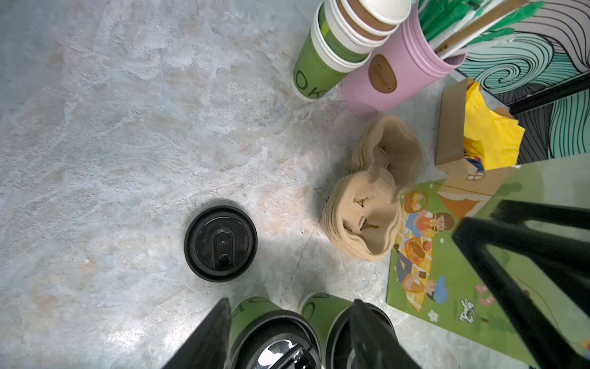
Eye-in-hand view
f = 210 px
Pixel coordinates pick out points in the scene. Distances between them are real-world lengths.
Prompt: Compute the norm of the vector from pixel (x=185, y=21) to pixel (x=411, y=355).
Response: 64.0 centimeters

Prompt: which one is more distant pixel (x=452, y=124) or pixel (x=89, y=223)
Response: pixel (x=452, y=124)

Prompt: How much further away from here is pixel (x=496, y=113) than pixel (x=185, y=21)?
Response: 23.7 centimeters

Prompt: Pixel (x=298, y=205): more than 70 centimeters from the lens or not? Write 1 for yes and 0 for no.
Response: 0

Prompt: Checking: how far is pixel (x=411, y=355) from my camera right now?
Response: 37.6 centimeters

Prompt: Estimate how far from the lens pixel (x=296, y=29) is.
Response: 38.0 centimeters

